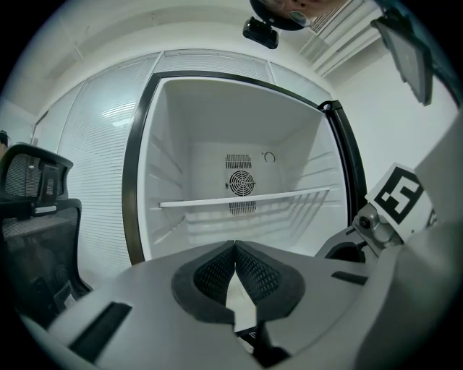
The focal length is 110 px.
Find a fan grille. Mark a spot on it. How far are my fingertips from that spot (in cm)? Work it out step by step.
Where the fingertips would meet: at (240, 236), depth ≈ 11.0 cm
Fan grille: at (241, 181), depth ≈ 33.8 cm
Forward = object depth - fingertip depth = 33.8 - 11.0 = 22.8 cm
Right of the fingertips ≈ 1.9 cm
Down from the fingertips ≈ -6.7 cm
Straight-line distance = sqrt(forward^2 + right^2 + down^2) = sqrt(22.8^2 + 1.9^2 + (-6.7)^2) = 23.8 cm
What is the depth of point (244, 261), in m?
0.085
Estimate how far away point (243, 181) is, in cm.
34.1
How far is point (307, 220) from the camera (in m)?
0.291
